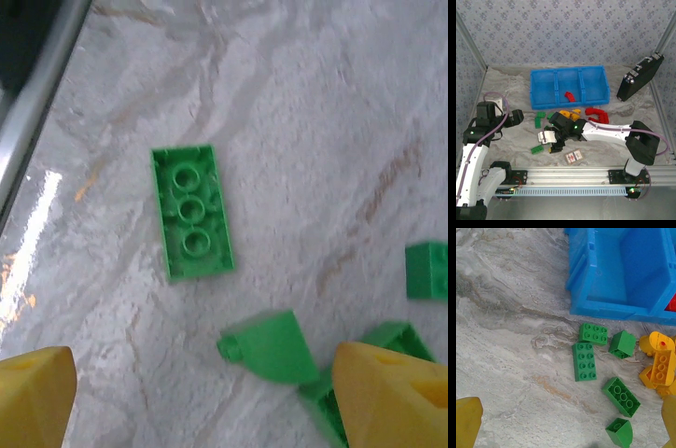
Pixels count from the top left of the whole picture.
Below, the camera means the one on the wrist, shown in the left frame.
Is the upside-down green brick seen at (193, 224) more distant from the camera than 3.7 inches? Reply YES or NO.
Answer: YES.
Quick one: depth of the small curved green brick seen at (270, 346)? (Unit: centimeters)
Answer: 15.8 centimeters.
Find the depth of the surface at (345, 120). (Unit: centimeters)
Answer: 23.2 centimeters.
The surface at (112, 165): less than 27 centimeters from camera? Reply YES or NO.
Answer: YES.
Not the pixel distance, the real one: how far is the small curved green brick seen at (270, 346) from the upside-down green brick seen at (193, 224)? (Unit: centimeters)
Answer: 6.6 centimeters.
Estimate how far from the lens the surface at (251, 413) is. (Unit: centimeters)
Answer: 17.9 centimeters.
